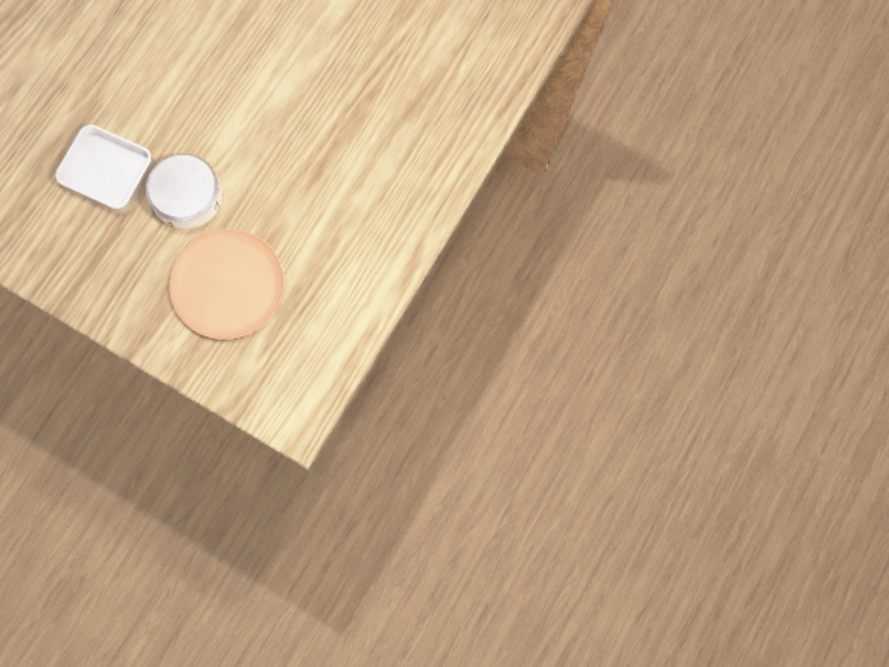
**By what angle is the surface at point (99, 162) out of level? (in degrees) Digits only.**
0

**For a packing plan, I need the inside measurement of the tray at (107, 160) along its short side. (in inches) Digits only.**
3

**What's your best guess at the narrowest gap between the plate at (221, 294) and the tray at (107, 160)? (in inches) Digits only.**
3

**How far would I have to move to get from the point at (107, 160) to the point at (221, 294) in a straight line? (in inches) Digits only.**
9

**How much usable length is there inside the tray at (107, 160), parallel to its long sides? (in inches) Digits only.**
4

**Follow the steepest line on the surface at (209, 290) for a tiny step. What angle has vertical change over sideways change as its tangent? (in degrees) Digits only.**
0

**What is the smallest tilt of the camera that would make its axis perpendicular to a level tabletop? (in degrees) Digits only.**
13

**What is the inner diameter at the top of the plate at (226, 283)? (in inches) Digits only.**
5

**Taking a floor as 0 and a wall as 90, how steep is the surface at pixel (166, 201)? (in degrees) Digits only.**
0

